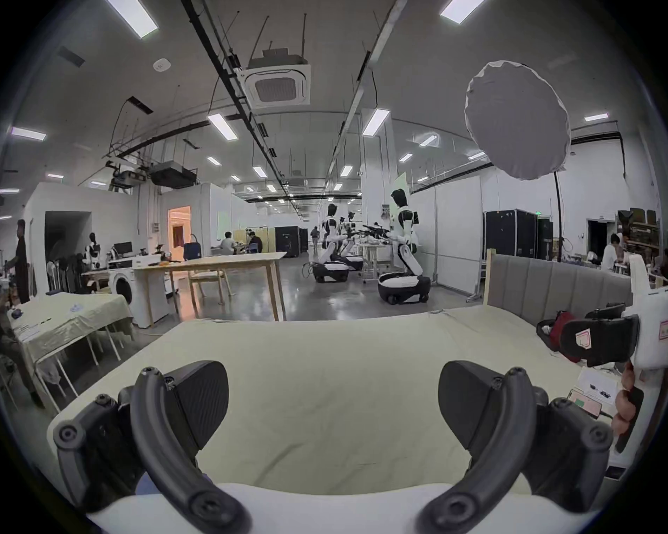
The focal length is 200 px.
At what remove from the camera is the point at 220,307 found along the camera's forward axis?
8.433ft

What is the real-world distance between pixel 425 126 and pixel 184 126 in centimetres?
723.6

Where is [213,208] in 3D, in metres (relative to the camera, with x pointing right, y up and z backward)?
(-4.172, 2.055, -5.948)

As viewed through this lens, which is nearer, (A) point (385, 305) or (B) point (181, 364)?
(B) point (181, 364)

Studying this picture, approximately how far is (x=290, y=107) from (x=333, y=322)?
20.489 ft

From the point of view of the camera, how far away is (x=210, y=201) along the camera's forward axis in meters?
5.694

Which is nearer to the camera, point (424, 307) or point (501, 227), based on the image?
point (424, 307)

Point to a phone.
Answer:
(587, 402)

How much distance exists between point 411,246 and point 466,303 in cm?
112.1

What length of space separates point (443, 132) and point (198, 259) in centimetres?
818.0

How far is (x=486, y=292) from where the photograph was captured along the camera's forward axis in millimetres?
1098

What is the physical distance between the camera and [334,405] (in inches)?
18.14

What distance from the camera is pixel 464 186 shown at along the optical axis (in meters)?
2.408

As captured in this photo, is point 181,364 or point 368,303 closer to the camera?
point 181,364

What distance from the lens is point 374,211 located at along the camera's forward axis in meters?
5.737

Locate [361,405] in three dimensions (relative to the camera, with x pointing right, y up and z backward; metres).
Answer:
(0.076, -0.377, -0.457)

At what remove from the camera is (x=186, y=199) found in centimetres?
551.8

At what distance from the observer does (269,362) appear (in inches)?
26.11
